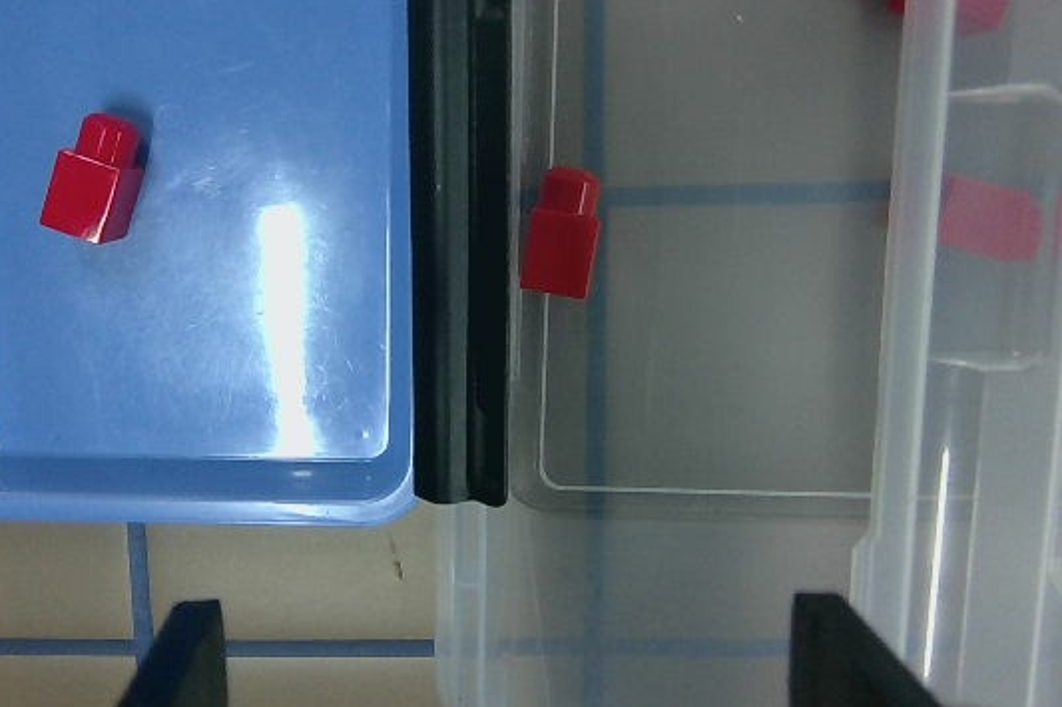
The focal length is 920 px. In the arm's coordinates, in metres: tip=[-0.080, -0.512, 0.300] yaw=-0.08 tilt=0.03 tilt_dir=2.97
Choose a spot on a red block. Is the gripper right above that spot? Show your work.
Red block: at (94, 186)
Going straight down, the gripper lands at: (485, 430)
Offset right in the image ≈ -0.174 m
Offset up in the image ≈ 0.077 m
Image right, in the arm's axes = (cos(yaw), sin(yaw)) = (cos(-0.08), sin(-0.08)) = (0.997, -0.080)
Image up, in the arm's axes = (-sin(yaw), cos(yaw)) = (0.080, 0.997)
Move = offset right × image right + offset up × image up = -0.174 × (0.997, -0.080) + 0.077 × (0.080, 0.997) = (-0.167, 0.091) m
Goal = tip + move = (-0.080, -0.512) + (-0.167, 0.091) = (-0.247, -0.421) m
Length of the move = √((-0.167)² + 0.091²) = 0.190 m
Lined up (within 0.02 m)? 0.190 ≥ 0.02, so no
